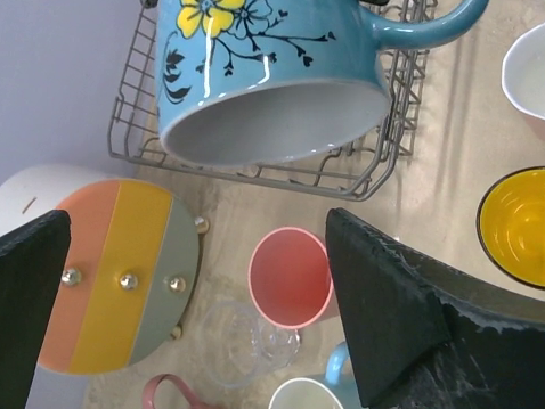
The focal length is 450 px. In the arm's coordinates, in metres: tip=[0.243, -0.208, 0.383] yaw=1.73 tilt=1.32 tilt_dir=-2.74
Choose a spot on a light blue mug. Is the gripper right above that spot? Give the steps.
Light blue mug: pixel (269, 73)
Going straight down, the gripper lands at: (481, 287)
Error right in the image ~ 0.040 m, ignoring height (the point only appears left of the landing spot because of the viewpoint)
Error up in the image ~ 0.035 m
Image right, in the arm's axes = (cos(yaw), sin(yaw)) = (cos(1.73), sin(1.73)) = (-0.159, 0.987)
Image up, in the arm's axes = (-sin(yaw), cos(yaw)) = (-0.987, -0.159)
Move = error right * image right + error up * image up = 0.040 * (-0.159, 0.987) + 0.035 * (-0.987, -0.159) = (-0.041, 0.034) m
Goal = tip + move = (0.243, -0.208) + (-0.041, 0.034) = (0.202, -0.174) m
Length of the move = sqrt((-0.041)**2 + 0.034**2) = 0.053 m
Lined up (within 0.02 m)? 0.053 >= 0.02, so no
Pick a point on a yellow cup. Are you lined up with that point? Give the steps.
Yellow cup: pixel (528, 217)
Going straight down, the gripper lands at: (481, 287)
Error right in the image ~ 0.051 m
Error up in the image ~ 0.055 m
Image right, in the arm's axes = (cos(yaw), sin(yaw)) = (cos(1.73), sin(1.73)) = (-0.159, 0.987)
Image up, in the arm's axes = (-sin(yaw), cos(yaw)) = (-0.987, -0.159)
Move = error right * image right + error up * image up = 0.051 * (-0.159, 0.987) + 0.055 * (-0.987, -0.159) = (-0.062, 0.042) m
Goal = tip + move = (0.243, -0.208) + (-0.062, 0.042) = (0.181, -0.166) m
Length of the move = sqrt((-0.062)**2 + 0.042**2) = 0.075 m
Lined up (within 0.02 m)? 0.075 >= 0.02, so no
